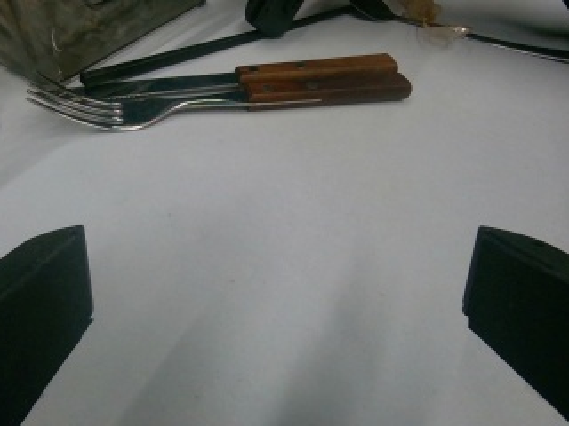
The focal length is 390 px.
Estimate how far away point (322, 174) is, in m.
0.187
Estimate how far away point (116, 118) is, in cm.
19.2
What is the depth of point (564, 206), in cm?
18.8
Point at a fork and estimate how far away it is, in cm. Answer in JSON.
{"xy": [351, 86], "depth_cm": 21.7}
